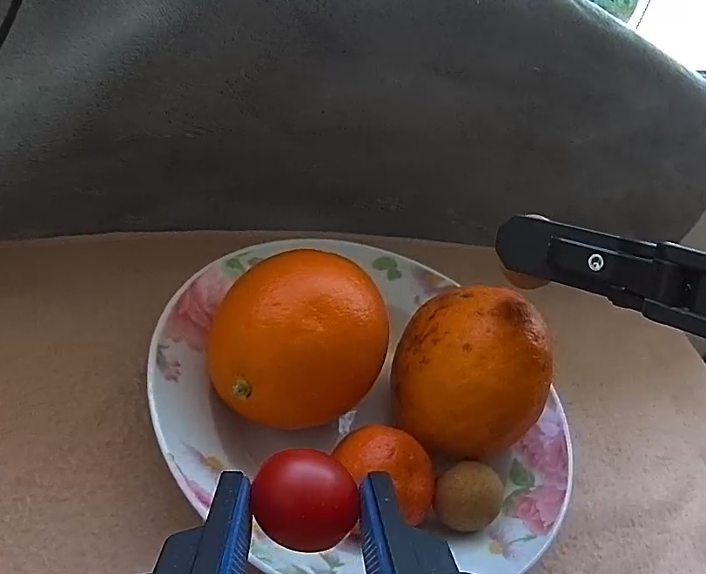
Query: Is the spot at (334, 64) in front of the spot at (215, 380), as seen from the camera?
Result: no
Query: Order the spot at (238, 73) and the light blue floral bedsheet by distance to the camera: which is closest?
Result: not in view
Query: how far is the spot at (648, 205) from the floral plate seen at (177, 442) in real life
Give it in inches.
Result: 14.8 in
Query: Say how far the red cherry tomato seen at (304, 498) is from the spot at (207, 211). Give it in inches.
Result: 7.0 in
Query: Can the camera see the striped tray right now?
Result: no
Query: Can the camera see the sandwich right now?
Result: no
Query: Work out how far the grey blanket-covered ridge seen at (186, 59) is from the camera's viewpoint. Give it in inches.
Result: 7.3 in
